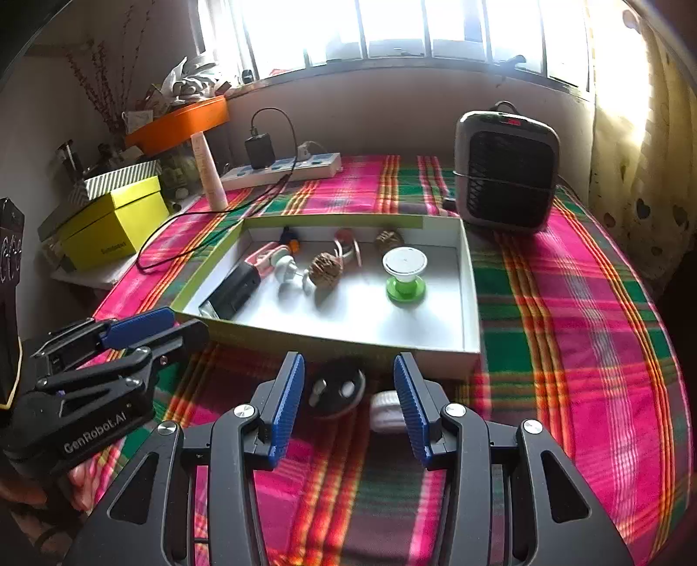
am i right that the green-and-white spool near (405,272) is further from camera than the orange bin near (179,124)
No.
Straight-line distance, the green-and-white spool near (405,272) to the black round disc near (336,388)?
9.6 cm.
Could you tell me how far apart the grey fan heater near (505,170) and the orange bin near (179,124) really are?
59.8 cm.
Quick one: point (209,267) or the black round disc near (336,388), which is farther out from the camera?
Point (209,267).
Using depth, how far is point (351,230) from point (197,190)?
48.7 cm.
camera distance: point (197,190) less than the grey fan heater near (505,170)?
No.
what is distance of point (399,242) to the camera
24.1 cm.
